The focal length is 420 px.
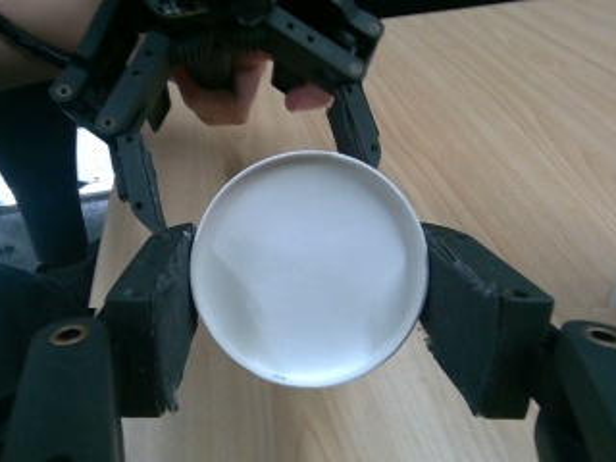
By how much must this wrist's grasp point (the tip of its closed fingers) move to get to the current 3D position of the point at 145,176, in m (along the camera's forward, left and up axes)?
(0.045, 0.061, 0.028)

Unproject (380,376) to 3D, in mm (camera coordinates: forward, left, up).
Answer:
(191, -32, -65)

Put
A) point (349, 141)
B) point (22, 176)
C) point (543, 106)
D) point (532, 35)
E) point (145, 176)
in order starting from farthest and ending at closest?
1. point (532, 35)
2. point (22, 176)
3. point (543, 106)
4. point (349, 141)
5. point (145, 176)

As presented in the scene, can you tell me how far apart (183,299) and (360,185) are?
0.047m

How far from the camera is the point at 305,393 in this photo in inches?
7.29

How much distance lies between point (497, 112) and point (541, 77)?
0.267 feet

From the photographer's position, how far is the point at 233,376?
7.52 inches

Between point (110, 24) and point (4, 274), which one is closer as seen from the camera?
point (110, 24)

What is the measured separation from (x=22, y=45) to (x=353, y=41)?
21.6cm

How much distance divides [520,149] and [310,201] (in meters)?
0.270

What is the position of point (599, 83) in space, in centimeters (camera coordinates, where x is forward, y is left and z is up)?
(38.1, -24.8, 12.6)

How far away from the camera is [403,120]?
1.137 ft

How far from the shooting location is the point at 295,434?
0.568ft

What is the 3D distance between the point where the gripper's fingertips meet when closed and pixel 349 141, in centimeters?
8.3

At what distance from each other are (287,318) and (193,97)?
15.5 cm

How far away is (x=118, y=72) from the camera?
0.174m

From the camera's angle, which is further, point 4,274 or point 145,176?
point 4,274

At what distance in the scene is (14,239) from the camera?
3.851 feet

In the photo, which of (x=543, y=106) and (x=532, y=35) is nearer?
(x=543, y=106)

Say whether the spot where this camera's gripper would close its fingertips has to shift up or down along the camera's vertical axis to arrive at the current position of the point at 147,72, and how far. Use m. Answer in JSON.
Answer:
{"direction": "up", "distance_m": 0.072}

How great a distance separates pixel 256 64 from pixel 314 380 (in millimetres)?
166

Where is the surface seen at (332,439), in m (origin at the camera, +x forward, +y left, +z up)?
(0.172, -0.009, -0.085)

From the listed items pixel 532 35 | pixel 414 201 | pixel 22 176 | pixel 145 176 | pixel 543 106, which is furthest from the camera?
pixel 532 35

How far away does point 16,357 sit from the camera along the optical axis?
23.9 cm

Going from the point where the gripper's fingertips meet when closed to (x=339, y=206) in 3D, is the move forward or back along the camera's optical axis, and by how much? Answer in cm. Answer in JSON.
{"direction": "back", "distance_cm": 1.7}

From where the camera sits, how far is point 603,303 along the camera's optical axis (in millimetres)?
219

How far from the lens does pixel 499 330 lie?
0.073m
